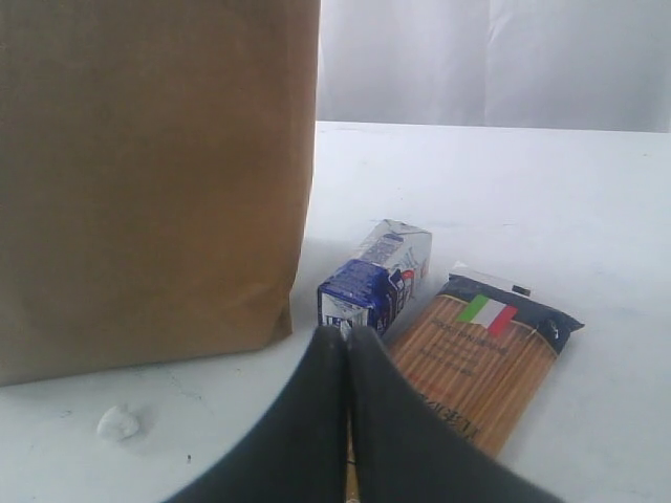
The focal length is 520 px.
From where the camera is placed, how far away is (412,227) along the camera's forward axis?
39.9cm

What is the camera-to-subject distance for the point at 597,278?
16.05 inches

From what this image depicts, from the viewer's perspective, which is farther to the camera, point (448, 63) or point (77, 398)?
point (448, 63)

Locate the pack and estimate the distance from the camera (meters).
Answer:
(477, 362), 0.311 meters

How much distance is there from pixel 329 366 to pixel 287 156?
208 mm

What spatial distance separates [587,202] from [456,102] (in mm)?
299

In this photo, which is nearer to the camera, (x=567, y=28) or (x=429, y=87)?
(x=567, y=28)

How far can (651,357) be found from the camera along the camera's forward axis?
336 mm

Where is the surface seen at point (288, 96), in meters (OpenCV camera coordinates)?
(-0.024, -0.069, 0.271)

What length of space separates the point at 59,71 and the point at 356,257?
8.38 inches

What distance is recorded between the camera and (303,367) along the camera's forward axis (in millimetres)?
96

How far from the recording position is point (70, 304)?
316mm

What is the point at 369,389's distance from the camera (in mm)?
87

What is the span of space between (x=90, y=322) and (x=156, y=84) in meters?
0.162

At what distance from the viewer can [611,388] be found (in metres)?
0.319

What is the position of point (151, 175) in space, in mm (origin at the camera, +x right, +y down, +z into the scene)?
(-97, -29, 276)

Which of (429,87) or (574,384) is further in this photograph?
(429,87)

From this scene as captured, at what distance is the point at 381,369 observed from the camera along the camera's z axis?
94 mm
